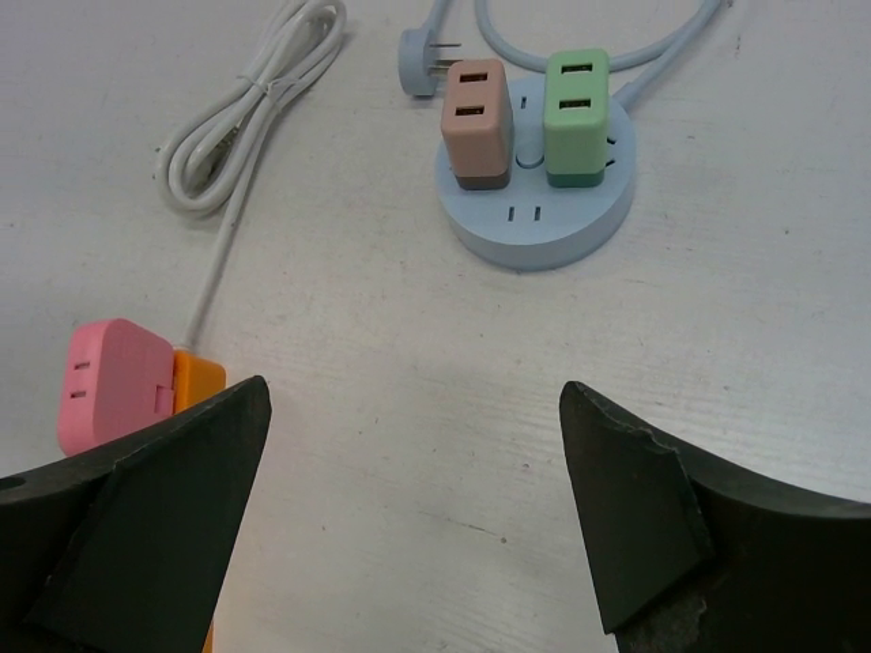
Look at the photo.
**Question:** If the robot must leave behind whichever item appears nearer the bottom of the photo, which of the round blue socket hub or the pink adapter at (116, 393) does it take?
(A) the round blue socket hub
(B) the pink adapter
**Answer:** (A)

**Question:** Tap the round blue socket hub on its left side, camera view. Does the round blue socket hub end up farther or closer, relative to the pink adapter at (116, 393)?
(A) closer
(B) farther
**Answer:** (B)

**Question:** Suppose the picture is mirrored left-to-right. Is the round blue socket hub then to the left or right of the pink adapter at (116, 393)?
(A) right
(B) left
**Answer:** (B)

